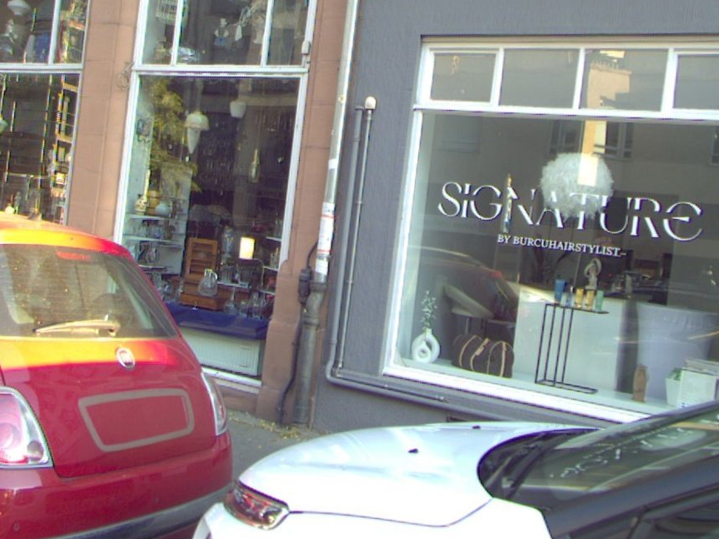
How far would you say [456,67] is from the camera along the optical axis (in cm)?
650

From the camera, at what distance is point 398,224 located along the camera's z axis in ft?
20.7

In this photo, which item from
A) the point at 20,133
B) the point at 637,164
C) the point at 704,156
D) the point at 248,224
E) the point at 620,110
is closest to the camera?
the point at 620,110

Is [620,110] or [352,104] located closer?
[620,110]

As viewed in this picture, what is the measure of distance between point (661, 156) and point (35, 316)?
8494 mm

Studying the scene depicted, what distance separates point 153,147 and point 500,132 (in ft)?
12.5

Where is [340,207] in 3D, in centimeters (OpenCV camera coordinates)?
(-16, -47, 651)

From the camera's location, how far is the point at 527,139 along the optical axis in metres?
9.86

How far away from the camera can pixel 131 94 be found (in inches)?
299

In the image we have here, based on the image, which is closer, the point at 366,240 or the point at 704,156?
the point at 366,240

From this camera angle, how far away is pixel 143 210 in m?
7.68

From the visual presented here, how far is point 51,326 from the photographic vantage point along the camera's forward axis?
12.6 ft

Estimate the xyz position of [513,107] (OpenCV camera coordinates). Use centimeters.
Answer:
(112, -114, 611)

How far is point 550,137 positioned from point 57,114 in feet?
30.3

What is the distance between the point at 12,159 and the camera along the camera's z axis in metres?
14.7

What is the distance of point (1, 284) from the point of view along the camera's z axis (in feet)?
9.42

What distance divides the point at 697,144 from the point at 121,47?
602 cm

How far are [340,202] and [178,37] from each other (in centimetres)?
232

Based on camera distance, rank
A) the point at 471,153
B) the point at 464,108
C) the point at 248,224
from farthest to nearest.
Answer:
the point at 248,224
the point at 471,153
the point at 464,108

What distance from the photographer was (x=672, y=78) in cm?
570

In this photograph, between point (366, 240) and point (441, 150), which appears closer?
point (366, 240)

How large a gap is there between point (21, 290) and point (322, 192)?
391 cm

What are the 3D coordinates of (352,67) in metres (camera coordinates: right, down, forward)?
(-0.07, -1.55, 6.49)
